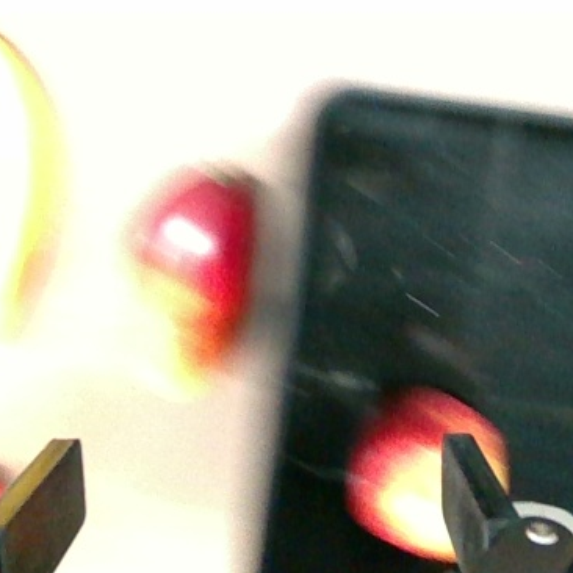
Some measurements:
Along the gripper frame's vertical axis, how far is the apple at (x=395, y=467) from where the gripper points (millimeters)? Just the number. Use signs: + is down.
64

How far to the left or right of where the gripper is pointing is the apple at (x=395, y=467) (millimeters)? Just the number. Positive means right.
53

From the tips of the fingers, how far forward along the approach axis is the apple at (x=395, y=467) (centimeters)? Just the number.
11.4

